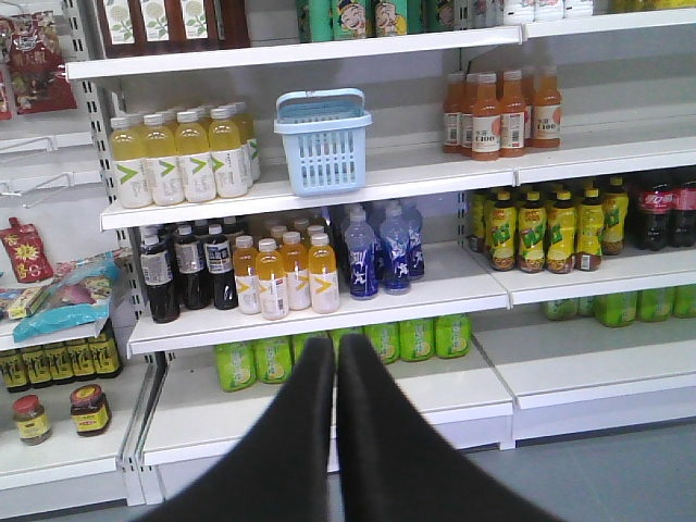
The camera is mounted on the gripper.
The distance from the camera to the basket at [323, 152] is 0.98 meters.
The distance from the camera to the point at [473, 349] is 1.54 meters.
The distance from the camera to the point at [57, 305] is 1.22 meters.
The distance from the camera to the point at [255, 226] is 1.31 meters.
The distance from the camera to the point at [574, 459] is 1.33 meters.
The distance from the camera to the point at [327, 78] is 1.32 meters.
